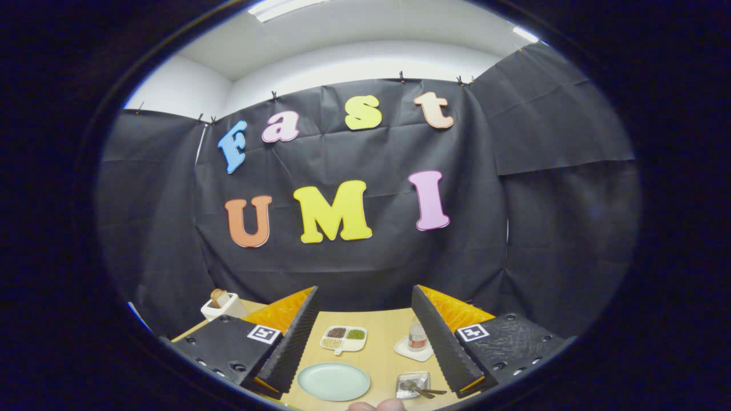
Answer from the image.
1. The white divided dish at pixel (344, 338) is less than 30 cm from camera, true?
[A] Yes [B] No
B
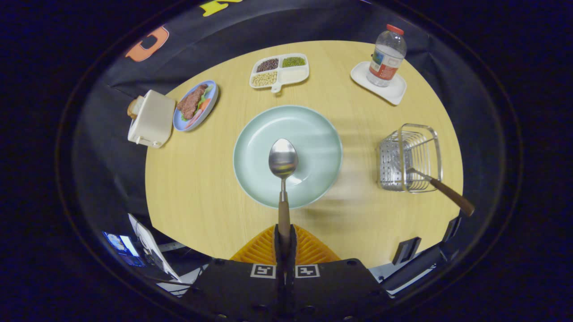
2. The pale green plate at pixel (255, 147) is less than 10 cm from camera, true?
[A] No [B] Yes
A
